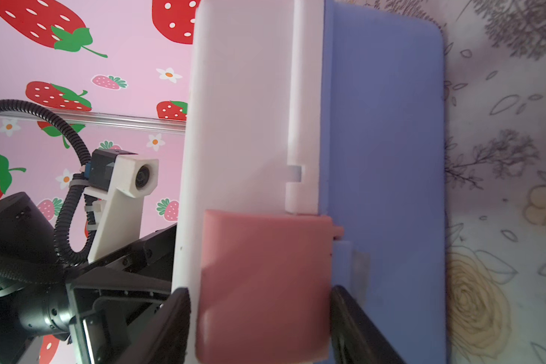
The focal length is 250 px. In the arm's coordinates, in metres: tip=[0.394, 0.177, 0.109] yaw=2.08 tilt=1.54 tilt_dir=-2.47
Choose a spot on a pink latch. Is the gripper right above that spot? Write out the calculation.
Pink latch: at (262, 290)
Spot straight below the gripper: (257, 302)
Gap right in the image ≈ 0.009 m
Gap up in the image ≈ 0.000 m
Image right, in the arm's axes = (cos(yaw), sin(yaw)) = (cos(2.08), sin(2.08)) = (-0.487, 0.873)
Image up, in the arm's axes = (-sin(yaw), cos(yaw)) = (-0.873, -0.487)
Move = gap right × image right + gap up × image up = 0.009 × (-0.487, 0.873) + 0.000 × (-0.873, -0.487) = (-0.004, 0.008) m
Goal = tip + move = (0.394, 0.177) + (-0.004, 0.008) = (0.390, 0.185) m
Distance to move = √((-0.004)² + 0.008²) = 0.009 m
Lined up (within 0.02 m)? 0.009 < 0.02, so yes
